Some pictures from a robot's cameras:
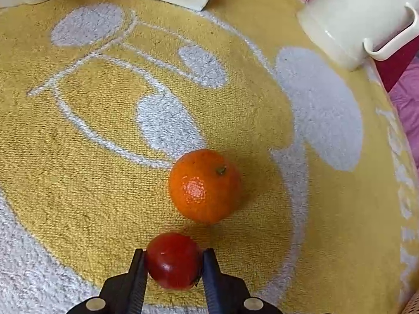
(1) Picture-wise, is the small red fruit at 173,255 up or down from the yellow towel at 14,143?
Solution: Down.
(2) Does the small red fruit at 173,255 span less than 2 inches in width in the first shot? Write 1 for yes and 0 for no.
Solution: 1
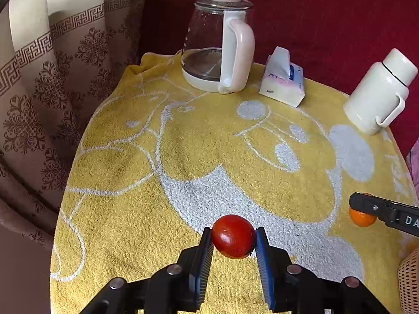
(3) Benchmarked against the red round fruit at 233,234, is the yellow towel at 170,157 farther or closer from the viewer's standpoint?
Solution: Farther.
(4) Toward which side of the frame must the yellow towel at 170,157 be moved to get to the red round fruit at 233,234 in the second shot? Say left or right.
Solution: Right.
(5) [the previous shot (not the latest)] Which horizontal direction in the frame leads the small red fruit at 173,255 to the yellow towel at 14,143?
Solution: Left.
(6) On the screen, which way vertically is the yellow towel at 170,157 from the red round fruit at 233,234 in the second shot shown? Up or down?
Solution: Up.
